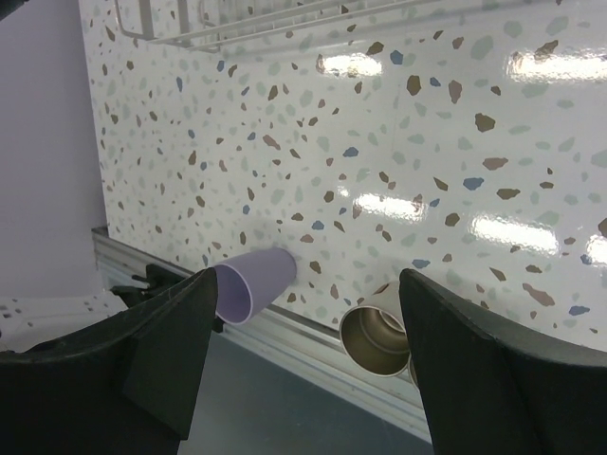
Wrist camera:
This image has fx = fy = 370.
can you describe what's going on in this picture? a camera looks down at a pale, shiny surface with a speckled terrazzo-like pattern, with dark gripper fingers at the bottom of the view. a purple cup lies on its side near the edge, and there are beige cups close to the gripper. part of a white rack shows at the top.
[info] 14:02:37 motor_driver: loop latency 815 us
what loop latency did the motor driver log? the motor driver logged a loop latency of 815 us.
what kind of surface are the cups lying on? a shiny white surface with a speckled, terrazzo-like pattern
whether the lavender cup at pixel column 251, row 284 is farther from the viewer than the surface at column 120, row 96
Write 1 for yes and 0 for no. 0
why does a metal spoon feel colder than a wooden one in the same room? metal conducts heat away from your hand faster than wood does, so it feels colder even at the same temperature.
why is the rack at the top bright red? it's not red, it's white
